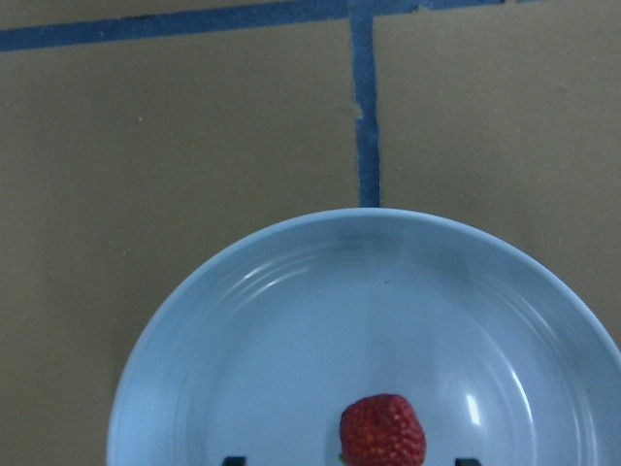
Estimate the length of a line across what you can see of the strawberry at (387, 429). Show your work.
Actual size ≈ 3.3 cm
Edges: (340, 429), (422, 429)
Size in pixels = 422 - 340 = 82 px
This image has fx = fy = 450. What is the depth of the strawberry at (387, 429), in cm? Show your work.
Distance = focal length × actual size / size in pixels = 450 × 3.3 / 82 = 18.1 cm
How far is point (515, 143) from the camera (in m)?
0.182
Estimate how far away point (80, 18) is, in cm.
19.7
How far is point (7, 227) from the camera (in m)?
0.201
